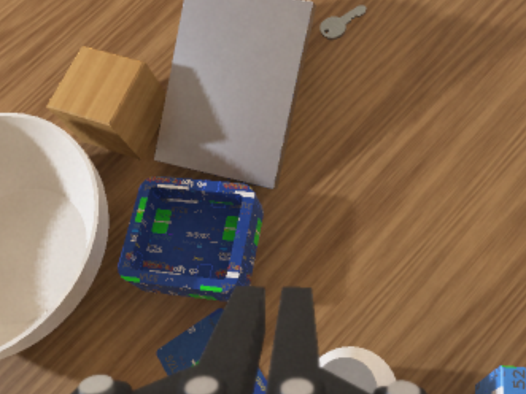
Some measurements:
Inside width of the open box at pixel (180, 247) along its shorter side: 6.1 cm
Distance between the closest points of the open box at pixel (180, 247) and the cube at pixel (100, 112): 3.6 cm
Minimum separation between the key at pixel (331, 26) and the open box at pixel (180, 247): 14.9 cm
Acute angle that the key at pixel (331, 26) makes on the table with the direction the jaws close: 35 degrees
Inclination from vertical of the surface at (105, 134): 0 degrees
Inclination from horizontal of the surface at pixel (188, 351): 0 degrees
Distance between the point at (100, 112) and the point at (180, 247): 10.9 cm
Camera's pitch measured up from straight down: 27 degrees
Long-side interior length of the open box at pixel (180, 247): 6.8 cm
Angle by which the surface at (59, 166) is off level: 47 degrees
